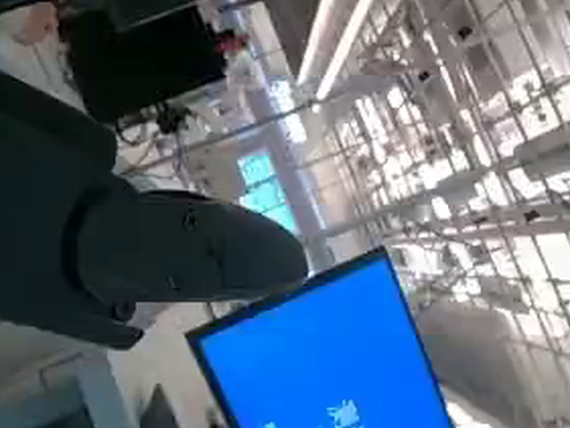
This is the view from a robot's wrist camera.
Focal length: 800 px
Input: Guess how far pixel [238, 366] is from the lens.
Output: 117.0 cm
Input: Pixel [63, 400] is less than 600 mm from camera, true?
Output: no
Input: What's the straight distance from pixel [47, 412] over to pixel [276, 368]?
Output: 32.2 cm
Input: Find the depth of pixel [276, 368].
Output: 118.1 cm
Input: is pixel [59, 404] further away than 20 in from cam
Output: yes
